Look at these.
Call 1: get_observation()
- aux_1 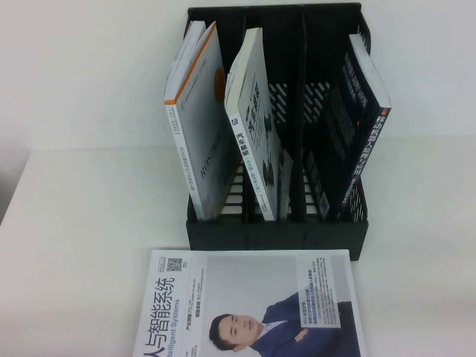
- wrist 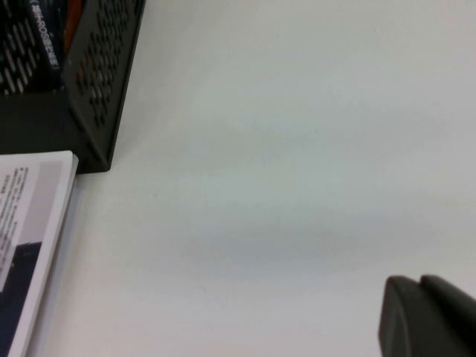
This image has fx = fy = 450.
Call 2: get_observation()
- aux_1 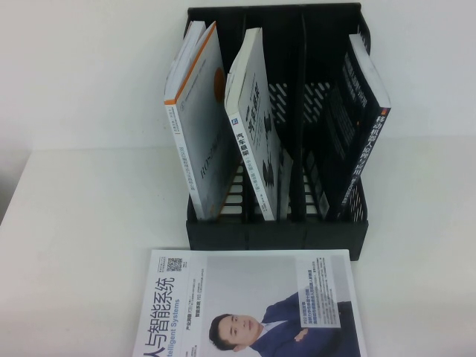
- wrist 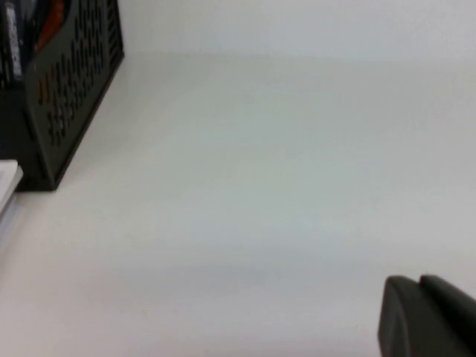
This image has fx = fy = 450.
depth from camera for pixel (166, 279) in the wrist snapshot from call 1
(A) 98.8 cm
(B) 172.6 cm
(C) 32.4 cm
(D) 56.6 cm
C
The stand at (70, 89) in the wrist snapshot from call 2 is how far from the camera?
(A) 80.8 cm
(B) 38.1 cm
B
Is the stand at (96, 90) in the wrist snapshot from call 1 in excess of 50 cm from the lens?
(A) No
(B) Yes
A
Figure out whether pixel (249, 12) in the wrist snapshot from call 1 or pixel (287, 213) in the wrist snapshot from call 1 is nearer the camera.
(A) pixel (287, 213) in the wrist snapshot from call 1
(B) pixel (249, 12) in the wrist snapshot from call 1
A
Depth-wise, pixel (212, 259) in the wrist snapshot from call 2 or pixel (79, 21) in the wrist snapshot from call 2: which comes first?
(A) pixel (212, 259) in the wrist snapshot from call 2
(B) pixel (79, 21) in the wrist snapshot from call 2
A
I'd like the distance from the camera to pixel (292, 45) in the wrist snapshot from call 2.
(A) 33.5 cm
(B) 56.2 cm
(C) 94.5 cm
B
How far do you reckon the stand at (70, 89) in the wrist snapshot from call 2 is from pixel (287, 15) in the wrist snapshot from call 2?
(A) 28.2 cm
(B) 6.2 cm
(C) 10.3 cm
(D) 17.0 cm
A
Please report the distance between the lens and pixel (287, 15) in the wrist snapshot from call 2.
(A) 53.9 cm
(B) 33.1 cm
A
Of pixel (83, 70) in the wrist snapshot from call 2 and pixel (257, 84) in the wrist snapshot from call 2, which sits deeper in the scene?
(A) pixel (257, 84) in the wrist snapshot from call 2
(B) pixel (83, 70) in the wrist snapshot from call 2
A
